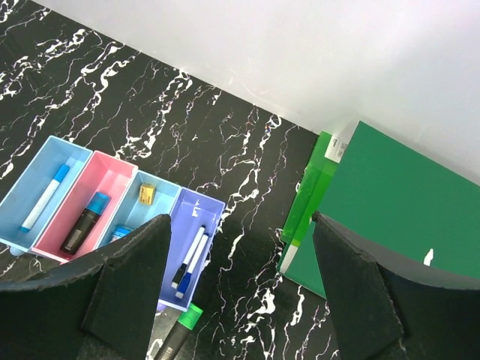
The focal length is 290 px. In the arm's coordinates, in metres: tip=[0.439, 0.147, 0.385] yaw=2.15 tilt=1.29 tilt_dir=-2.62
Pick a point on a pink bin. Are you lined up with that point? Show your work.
Pink bin: pixel (109, 175)
Going straight down, the gripper lands at: (204, 284)
Offset right in the image ≈ -0.177 m
Offset up in the image ≈ 0.179 m
Image right, in the arm's axes = (cos(yaw), sin(yaw)) = (cos(2.15), sin(2.15)) = (-0.547, 0.837)
Image up, in the arm's axes = (-sin(yaw), cos(yaw)) = (-0.837, -0.547)
Move = offset right * image right + offset up * image up = -0.177 * (-0.547, 0.837) + 0.179 * (-0.837, -0.547) = (-0.053, -0.246) m
Target = tip + move = (0.439, 0.147) + (-0.053, -0.246) = (0.386, -0.099) m
Length of the move = sqrt((-0.053)^2 + (-0.246)^2) = 0.252 m
Lined up (within 0.02 m)? 0.252 >= 0.02, so no
